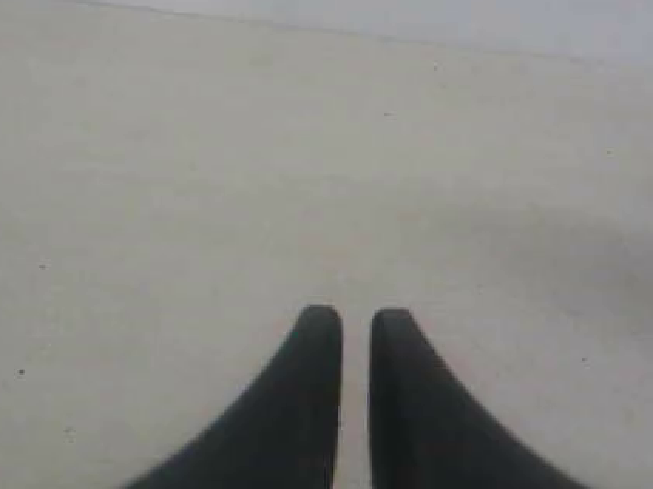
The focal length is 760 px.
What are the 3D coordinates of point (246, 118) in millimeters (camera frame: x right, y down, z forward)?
(-56, -88, 529)

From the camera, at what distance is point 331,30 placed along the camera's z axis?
652 millimetres

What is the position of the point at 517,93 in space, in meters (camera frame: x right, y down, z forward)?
(0.154, -0.122, 0.599)

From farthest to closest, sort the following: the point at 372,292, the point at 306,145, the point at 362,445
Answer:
the point at 306,145 > the point at 372,292 > the point at 362,445

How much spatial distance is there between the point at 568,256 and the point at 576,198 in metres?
0.067

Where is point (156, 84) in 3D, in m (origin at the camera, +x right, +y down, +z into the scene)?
(-0.124, -0.117, 0.556)

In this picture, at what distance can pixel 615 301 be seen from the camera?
1.341 ft

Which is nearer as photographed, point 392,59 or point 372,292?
point 372,292

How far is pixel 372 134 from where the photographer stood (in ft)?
1.726

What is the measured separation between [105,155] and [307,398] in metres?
0.419

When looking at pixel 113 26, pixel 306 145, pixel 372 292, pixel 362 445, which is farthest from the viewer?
pixel 113 26

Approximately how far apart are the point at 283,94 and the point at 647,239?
0.273 metres

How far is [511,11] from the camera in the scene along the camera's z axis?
632 millimetres

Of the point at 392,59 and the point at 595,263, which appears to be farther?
the point at 392,59

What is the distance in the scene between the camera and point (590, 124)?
56.8cm

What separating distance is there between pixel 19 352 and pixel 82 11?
388mm

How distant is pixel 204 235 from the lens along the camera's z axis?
42.5cm

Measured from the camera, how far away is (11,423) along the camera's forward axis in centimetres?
32.2

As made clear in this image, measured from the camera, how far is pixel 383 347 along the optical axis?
0.340 feet

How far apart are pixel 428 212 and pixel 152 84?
23.3 cm

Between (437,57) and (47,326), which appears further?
(437,57)

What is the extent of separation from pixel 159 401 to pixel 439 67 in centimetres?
39.6

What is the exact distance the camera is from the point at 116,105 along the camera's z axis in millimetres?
525
